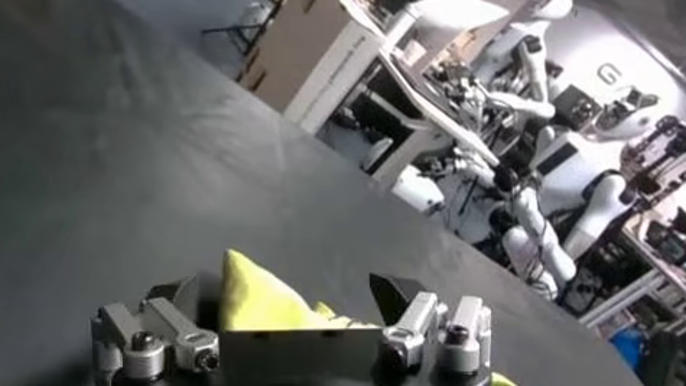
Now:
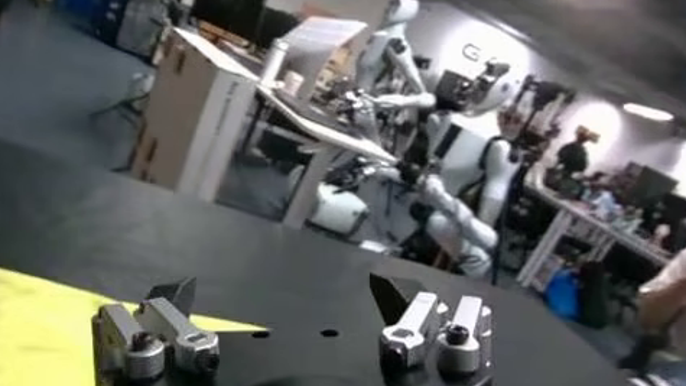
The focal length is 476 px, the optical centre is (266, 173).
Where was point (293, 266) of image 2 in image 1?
[392, 228]
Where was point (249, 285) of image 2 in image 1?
[352, 231]
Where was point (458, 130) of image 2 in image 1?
[573, 151]
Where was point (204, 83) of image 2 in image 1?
[333, 28]
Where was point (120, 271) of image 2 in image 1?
[247, 179]
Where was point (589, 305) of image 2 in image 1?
[651, 372]
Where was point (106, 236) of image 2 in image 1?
[237, 144]
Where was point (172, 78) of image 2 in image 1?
[299, 16]
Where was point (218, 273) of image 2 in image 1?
[327, 211]
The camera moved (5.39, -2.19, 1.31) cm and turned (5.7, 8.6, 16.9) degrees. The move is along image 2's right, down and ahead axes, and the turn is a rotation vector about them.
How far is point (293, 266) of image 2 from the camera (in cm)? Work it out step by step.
In image 1: (392, 228)
Lens distortion: small
Corrected for the turn = (392, 228) rotated by (-5.7, -8.6, -16.9) degrees = (337, 245)
Disparity in x = 337 − 293 = 44 px
Pixels from centre = 337 − 266 = 71 px
Depth = (focal length × move right − pixels from centre × move ahead) ÷ disparity = (476 × 5.39 − 71 × 1.31) ÷ 44 = (2565.64 − 93.01) ÷ 44 = 2472.63 ÷ 44 = 56.2 cm
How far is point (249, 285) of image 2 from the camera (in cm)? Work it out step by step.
In image 1: (352, 231)
Lens distortion: small
Corrected for the turn = (352, 231) rotated by (-5.7, -8.6, -16.9) degrees = (301, 260)
Disparity in x = 301 − 249 = 52 px
Pixels from centre = 301 − 266 = 35 px
Depth = (focal length × move right − pixels from centre × move ahead) ÷ disparity = (476 × 5.39 − 35 × 1.31) ÷ 52 = (2565.64 − 45.85) ÷ 52 = 2519.79 ÷ 52 = 48.5 cm
